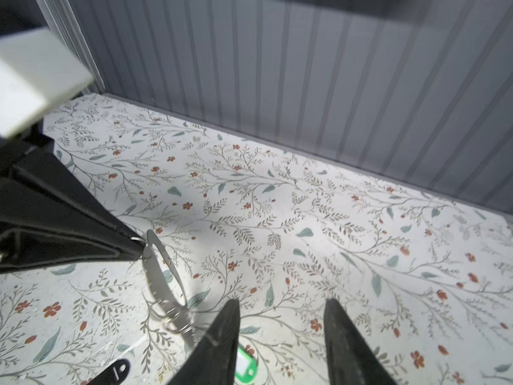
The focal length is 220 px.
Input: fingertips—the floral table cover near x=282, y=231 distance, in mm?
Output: about 281 millimetres
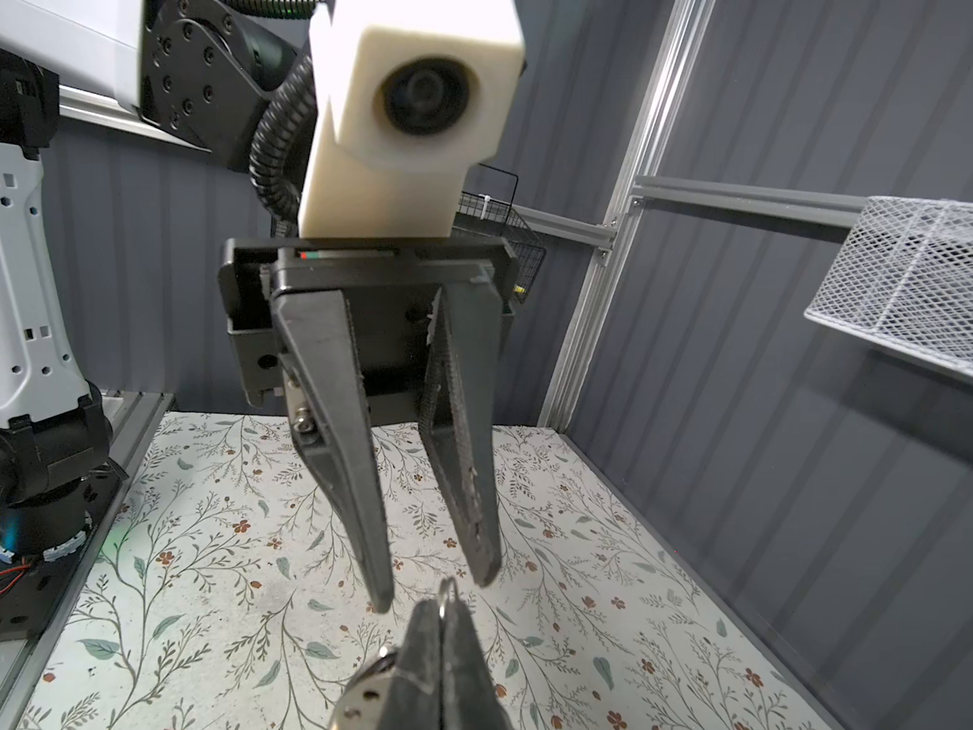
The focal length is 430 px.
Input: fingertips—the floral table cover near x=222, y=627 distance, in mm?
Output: about 397 millimetres
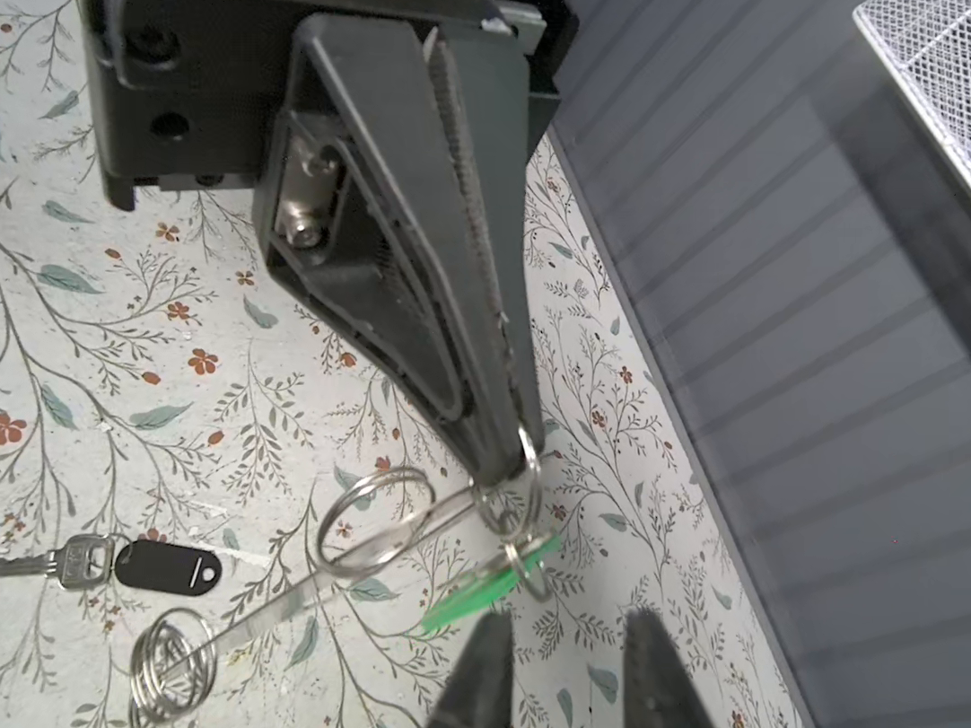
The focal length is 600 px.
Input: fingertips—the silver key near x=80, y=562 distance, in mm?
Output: about 321 millimetres
